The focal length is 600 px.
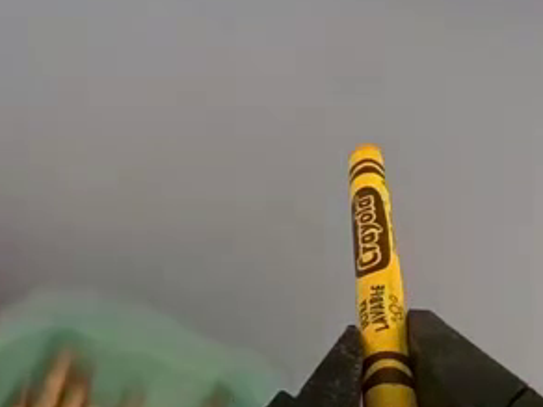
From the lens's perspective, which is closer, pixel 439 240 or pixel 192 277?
pixel 192 277

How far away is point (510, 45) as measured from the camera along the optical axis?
294 millimetres

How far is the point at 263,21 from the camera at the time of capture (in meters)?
0.263

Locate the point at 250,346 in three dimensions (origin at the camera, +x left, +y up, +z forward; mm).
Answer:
(9, -59, 248)

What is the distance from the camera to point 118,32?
0.809 feet

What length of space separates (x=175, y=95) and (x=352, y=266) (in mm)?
104

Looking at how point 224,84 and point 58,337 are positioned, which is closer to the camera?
point 58,337

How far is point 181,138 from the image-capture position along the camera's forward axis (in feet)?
0.817

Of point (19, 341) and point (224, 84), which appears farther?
point (224, 84)

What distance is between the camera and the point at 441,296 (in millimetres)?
272

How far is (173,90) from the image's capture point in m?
0.250

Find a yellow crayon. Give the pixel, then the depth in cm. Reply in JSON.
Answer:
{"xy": [372, 262], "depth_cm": 10.5}

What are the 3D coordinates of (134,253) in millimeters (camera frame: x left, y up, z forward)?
(54, -20, 240)

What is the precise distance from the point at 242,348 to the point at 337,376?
176mm

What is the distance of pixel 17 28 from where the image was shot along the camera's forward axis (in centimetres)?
23.7

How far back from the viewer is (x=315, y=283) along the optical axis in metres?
0.258

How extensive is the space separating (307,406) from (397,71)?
232mm

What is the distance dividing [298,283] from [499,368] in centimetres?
17.9
